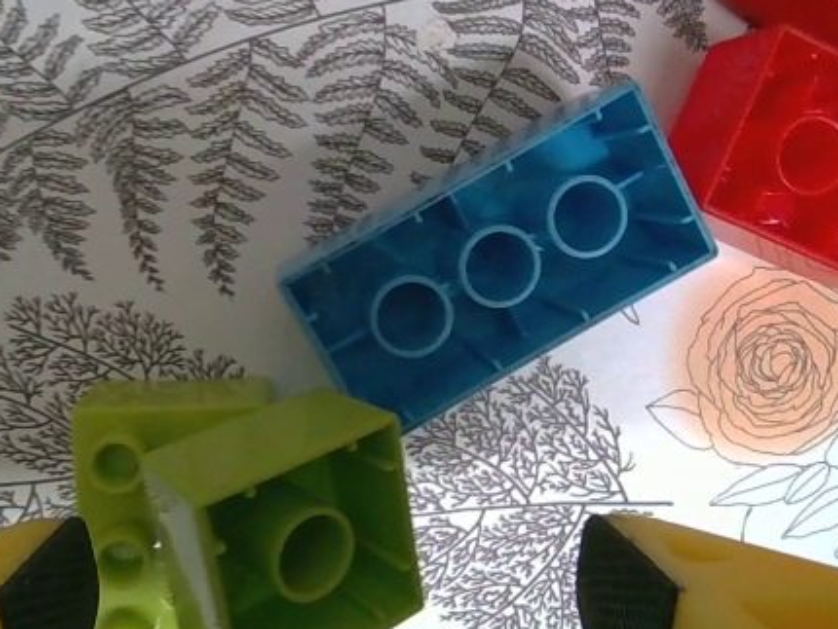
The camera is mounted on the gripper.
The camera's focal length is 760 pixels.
If a sheet were pulled sideways across the picture so it covered the long red lego at pixel [803, 147] before the blue lego at pixel [556, 228], which side would it come from, left or right?
Answer:
right
Measuring horizontal pixel position from the image's left edge, is the long red lego at pixel [803, 147] nearer to that edge than the blue lego at pixel [556, 228]?
Answer:
no
